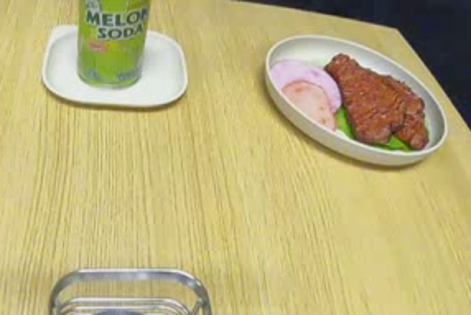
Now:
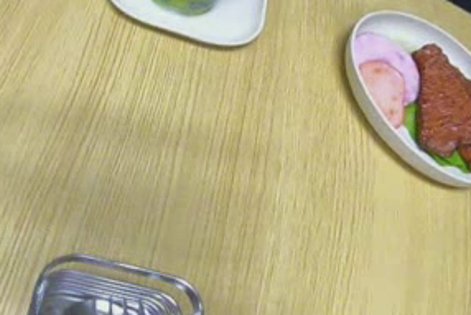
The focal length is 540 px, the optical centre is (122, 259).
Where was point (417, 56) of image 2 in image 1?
[330, 69]
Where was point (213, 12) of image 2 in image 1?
[141, 79]
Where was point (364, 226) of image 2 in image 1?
[337, 223]
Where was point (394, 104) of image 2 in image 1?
[323, 113]
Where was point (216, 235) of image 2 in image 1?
[204, 262]
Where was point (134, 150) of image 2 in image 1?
[106, 209]
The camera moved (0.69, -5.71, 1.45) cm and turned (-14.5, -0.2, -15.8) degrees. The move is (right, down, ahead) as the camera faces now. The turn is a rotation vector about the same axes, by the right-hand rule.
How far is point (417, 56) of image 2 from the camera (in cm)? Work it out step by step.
Same point in image 1: (330, 69)
Lens distortion: too large to triangulate
Depth ≈ 41.6 cm
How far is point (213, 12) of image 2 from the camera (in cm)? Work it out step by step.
Same point in image 1: (141, 79)
Lens distortion: too large to triangulate
Depth ≈ 40.8 cm
